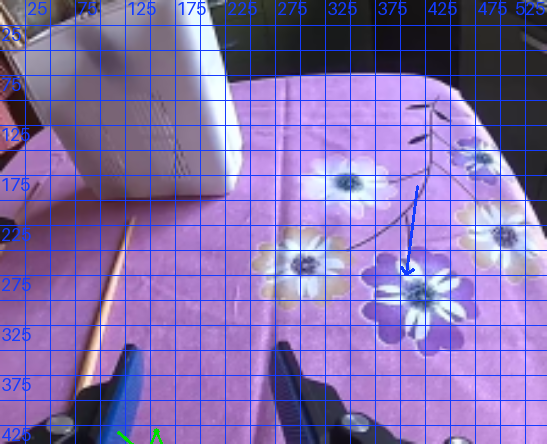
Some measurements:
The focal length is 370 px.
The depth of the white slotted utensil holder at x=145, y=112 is 229 millimeters.
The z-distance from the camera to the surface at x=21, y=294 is 233 millimeters.
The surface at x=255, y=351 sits 184 millimeters from the camera.
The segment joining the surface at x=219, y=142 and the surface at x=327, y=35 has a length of 1666 millimeters.
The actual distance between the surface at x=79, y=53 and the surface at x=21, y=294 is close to 187 millimeters.
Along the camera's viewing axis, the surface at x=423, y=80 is 396 millimeters out.
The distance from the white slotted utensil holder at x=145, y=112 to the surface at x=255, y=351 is 167 millimeters.
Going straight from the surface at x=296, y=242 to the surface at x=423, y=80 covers 299 millimeters.
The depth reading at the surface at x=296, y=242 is 236 millimeters.
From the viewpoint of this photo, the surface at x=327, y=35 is 1636 millimeters away.
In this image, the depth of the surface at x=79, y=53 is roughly 195 millimeters.
